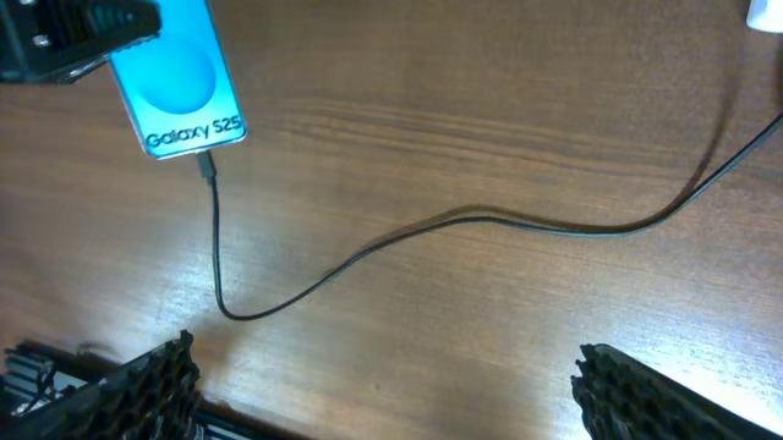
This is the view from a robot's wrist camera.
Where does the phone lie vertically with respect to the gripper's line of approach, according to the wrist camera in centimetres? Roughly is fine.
up 5

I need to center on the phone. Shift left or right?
left

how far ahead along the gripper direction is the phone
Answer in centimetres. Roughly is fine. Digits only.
21

